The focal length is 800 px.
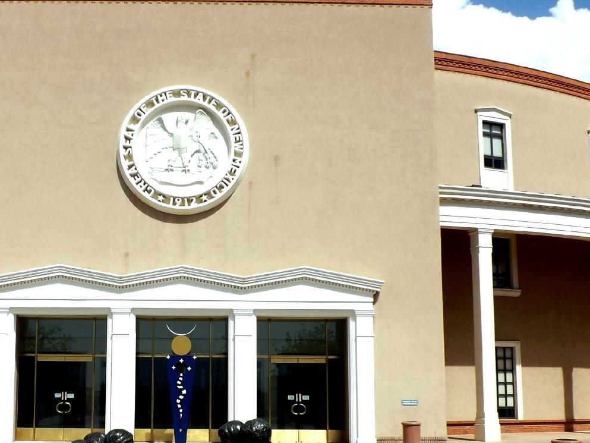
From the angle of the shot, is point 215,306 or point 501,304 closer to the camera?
point 215,306

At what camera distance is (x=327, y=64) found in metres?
26.0

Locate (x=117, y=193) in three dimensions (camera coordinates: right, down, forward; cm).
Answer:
(-546, -88, 2422)

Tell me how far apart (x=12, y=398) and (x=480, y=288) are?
15408 millimetres

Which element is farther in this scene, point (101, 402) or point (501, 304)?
point (501, 304)

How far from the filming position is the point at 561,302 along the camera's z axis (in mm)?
31311

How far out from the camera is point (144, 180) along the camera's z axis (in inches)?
953

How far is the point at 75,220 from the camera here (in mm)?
23893

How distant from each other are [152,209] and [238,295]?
380cm

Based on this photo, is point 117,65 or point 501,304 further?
point 501,304

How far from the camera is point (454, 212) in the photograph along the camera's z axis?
2699 cm

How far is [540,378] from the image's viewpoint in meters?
30.3

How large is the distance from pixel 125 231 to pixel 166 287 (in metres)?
2.29

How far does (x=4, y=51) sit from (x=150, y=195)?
671cm

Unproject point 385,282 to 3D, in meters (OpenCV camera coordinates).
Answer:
(2.72, 1.87, 24.83)

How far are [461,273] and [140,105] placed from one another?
13.1 m

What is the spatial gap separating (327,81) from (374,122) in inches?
77.0

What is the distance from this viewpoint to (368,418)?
939 inches

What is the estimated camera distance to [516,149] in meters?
31.8

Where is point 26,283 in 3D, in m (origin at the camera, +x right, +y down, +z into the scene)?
(-7.98, 1.83, 22.88)

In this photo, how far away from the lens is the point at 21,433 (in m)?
23.0
